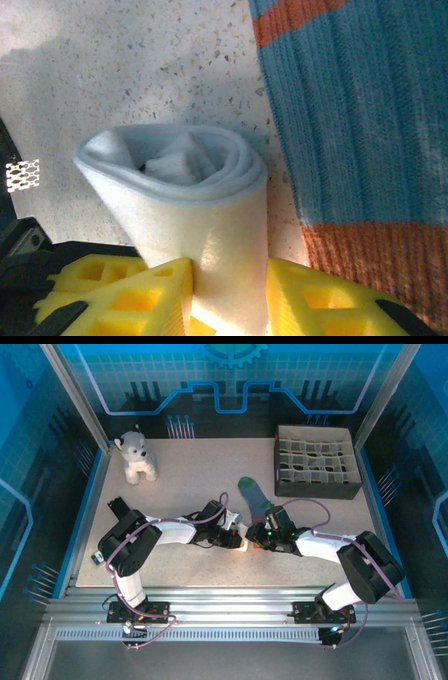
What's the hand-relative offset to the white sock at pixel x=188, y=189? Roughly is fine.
0.01 m to the left, then 0.03 m up, then 0.00 m forward
